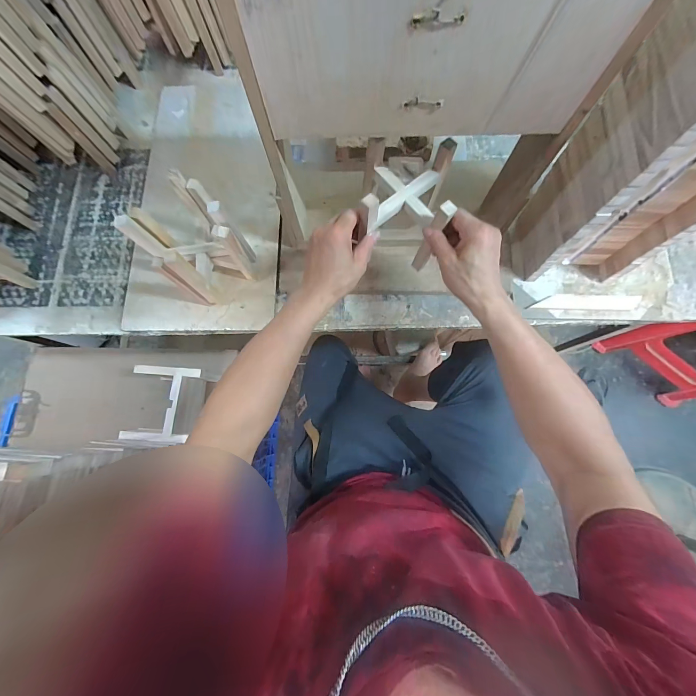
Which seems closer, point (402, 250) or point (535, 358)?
point (535, 358)

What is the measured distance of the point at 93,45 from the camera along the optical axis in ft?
1.95

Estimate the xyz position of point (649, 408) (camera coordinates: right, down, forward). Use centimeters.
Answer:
(116.6, 23.2, 115.9)

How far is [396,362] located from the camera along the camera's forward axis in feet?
3.57

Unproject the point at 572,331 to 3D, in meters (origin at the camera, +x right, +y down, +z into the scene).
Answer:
(0.905, -0.066, 1.210)

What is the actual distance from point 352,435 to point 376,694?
43.7 cm

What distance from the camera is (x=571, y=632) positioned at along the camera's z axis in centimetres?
19.2

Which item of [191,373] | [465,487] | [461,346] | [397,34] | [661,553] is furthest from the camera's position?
[461,346]

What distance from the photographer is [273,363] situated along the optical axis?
14.90 inches

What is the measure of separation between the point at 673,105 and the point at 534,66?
149 mm

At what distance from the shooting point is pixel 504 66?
29.5 cm

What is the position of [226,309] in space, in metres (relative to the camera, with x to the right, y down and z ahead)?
(-0.238, -0.076, 0.586)

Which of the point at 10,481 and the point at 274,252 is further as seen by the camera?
the point at 274,252

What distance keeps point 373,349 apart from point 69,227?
97.2 centimetres

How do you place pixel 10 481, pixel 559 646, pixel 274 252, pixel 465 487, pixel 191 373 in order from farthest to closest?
pixel 191 373, pixel 274 252, pixel 465 487, pixel 10 481, pixel 559 646

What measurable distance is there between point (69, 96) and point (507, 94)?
72.7 centimetres

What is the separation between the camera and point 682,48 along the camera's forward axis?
298 millimetres

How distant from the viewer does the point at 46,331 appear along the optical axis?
23.71 inches

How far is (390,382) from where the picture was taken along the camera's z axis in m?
1.20

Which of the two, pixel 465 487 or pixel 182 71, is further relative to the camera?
pixel 182 71

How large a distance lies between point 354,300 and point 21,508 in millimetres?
567

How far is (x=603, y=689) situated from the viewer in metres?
0.16

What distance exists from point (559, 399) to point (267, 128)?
0.47 m
